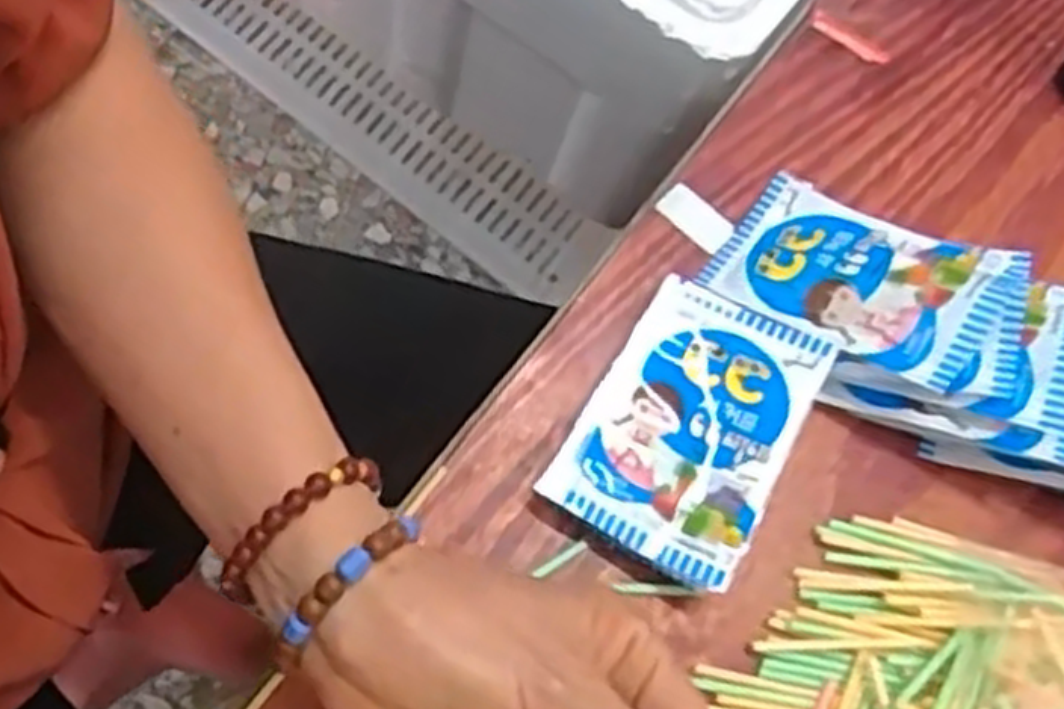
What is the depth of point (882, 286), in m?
0.447
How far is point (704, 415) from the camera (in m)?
0.423
